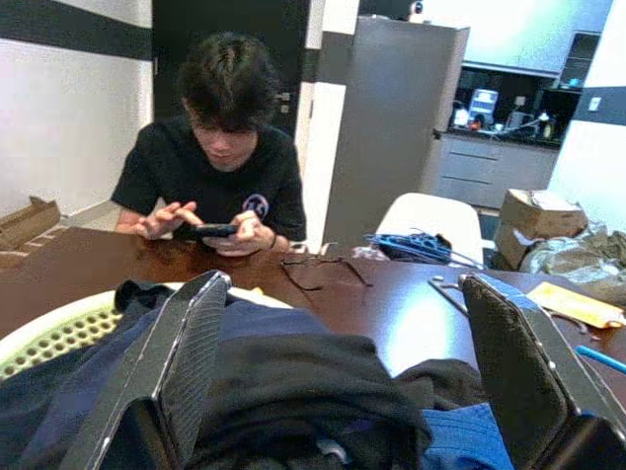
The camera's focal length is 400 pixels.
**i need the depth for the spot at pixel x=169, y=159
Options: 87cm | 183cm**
87cm

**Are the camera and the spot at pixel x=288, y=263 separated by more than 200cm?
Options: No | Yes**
No

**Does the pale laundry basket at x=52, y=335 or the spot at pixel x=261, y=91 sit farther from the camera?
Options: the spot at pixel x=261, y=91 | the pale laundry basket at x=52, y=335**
the spot at pixel x=261, y=91

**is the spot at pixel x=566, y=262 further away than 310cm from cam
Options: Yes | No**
No

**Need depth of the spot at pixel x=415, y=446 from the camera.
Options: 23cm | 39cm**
23cm

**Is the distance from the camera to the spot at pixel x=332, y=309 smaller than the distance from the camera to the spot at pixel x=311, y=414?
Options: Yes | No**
No

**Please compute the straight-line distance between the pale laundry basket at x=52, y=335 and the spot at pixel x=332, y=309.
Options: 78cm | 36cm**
36cm

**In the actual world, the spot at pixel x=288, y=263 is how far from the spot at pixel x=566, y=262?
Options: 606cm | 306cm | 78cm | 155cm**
155cm

